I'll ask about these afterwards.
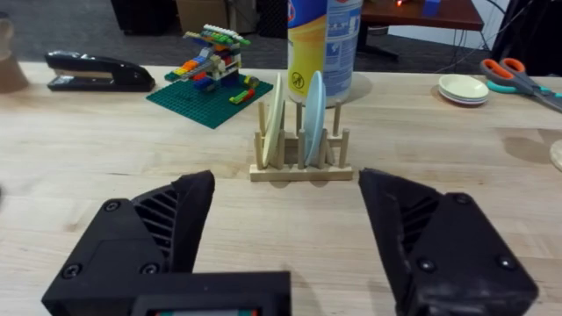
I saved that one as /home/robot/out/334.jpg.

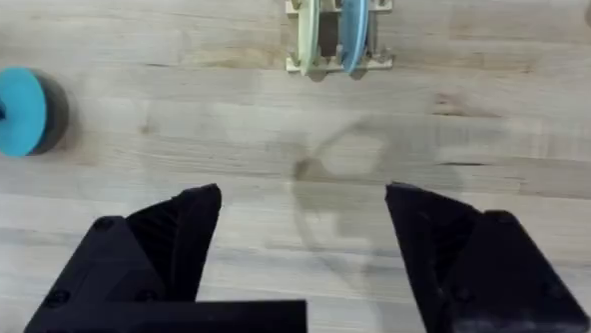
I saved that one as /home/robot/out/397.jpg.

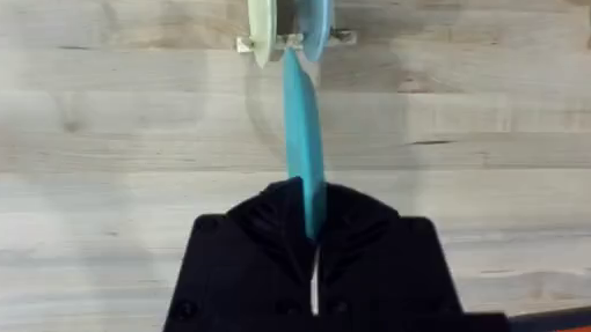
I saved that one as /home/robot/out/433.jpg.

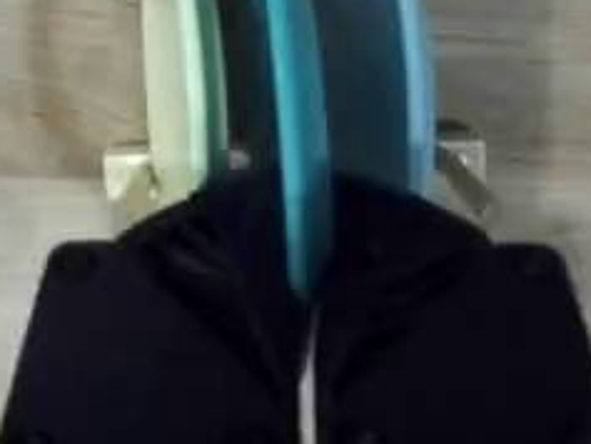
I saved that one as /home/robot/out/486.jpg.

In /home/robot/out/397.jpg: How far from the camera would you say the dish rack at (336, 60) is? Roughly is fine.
43 centimetres
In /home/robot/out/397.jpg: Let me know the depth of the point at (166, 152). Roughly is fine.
48 centimetres
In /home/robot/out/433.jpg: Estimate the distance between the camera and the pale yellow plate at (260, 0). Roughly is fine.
38 centimetres
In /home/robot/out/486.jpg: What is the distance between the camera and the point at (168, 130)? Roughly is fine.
27 centimetres
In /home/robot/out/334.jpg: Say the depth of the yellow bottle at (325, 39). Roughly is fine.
46 centimetres
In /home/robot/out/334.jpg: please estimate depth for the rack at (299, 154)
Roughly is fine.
39 centimetres
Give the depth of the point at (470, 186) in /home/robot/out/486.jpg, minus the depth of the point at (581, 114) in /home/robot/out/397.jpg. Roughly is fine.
-12 centimetres
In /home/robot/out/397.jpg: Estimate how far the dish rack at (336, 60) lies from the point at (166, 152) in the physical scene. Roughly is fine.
25 centimetres
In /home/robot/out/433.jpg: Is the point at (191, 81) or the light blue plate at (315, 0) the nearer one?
the light blue plate at (315, 0)
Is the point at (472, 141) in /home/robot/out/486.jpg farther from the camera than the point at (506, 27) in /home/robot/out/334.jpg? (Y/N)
N
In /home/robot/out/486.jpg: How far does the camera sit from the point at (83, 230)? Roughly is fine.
32 centimetres
